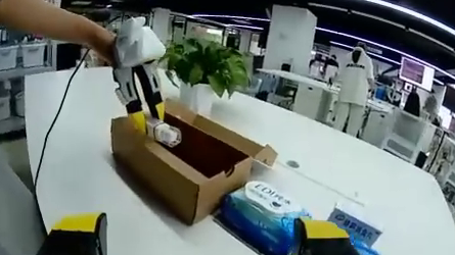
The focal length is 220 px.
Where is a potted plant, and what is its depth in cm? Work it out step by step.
Pixel: (209, 69)
Edges: (191, 39), (221, 96)
Size in pixels = √((221 - 191)² + (96 - 39)²) = 64 px
Physical size ≈ 24.0 cm
Depth = focal length · physical size / size in pixels = 220 · 24.0 / 64 = 82.5 cm
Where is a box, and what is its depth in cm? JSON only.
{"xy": [180, 185], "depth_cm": 33.1}
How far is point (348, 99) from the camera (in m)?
2.27
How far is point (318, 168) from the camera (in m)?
0.57
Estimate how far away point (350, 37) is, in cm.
484.1
